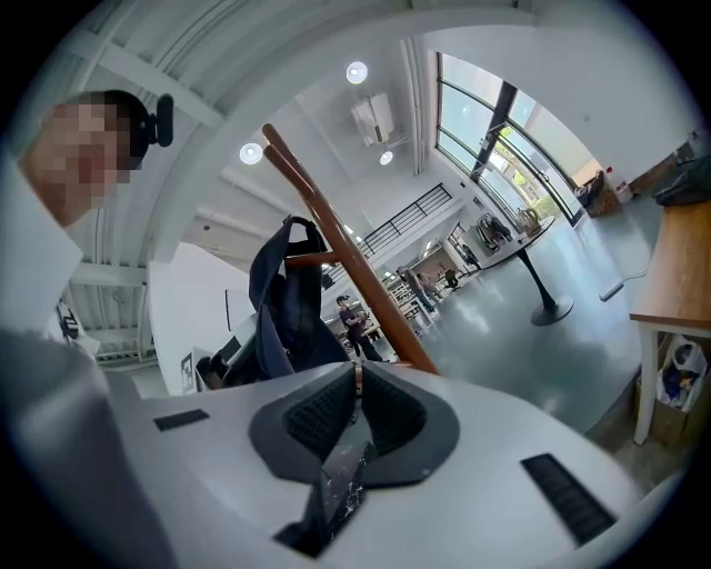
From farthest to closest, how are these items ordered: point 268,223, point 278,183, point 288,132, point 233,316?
point 268,223 > point 278,183 > point 288,132 > point 233,316

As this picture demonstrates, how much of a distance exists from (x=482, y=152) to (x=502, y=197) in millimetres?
1245

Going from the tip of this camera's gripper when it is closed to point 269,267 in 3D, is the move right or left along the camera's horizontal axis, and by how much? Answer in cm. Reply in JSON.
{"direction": "left", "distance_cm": 11.3}

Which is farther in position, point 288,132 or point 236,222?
point 236,222

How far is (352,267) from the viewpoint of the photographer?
0.734 ft

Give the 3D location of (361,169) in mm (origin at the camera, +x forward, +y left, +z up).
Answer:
(5807, -199, 4274)

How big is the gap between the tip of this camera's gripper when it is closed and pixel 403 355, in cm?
11.6

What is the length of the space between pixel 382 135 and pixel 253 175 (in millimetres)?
4170

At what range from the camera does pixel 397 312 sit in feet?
0.678

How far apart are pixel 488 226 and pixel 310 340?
18.901 feet

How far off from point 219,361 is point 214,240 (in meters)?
7.575

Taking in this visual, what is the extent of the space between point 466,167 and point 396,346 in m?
6.251

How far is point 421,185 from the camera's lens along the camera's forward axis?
5.721 meters

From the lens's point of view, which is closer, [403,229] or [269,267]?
[269,267]

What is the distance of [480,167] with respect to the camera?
11.365 feet

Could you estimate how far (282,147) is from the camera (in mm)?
306

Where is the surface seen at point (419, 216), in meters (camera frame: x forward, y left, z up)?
(5.773, -2.314, 2.368)

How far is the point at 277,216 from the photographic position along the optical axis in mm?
6434

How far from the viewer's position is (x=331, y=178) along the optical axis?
570.5 centimetres

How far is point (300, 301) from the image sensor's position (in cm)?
25.9

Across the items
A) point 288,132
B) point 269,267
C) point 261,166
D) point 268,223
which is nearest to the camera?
point 269,267

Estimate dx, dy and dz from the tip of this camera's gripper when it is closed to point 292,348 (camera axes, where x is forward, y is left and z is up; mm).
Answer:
(139, 93, -54)

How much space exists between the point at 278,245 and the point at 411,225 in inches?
250.24

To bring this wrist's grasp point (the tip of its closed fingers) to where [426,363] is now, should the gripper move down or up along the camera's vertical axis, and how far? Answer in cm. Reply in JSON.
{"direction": "down", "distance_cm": 5.1}

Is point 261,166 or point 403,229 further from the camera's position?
point 403,229

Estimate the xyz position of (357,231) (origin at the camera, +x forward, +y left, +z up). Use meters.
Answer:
(6.723, -0.030, 1.993)

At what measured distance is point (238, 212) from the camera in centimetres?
521.9
